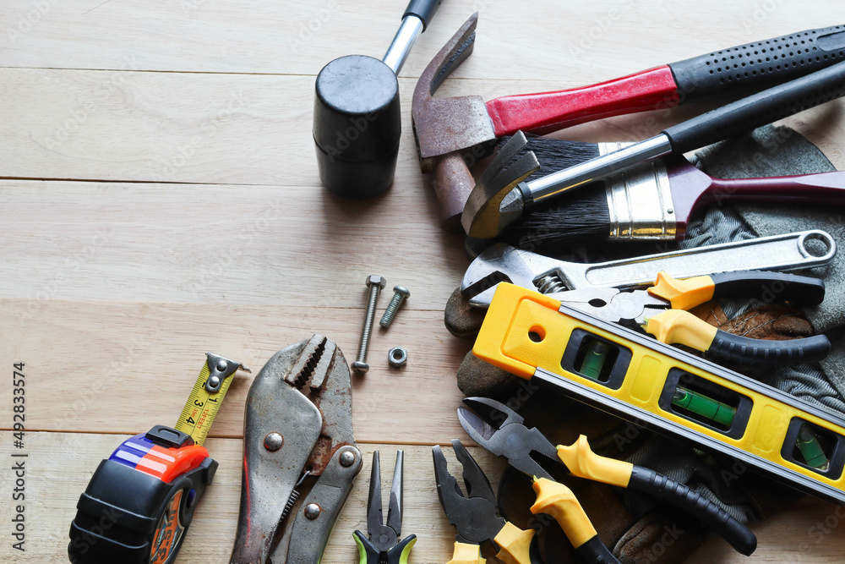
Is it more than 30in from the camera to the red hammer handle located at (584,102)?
nope
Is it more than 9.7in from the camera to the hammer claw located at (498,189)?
yep
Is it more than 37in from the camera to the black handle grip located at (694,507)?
nope
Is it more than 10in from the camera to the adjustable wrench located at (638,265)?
yep
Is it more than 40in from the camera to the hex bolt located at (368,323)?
nope
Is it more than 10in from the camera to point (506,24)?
yep
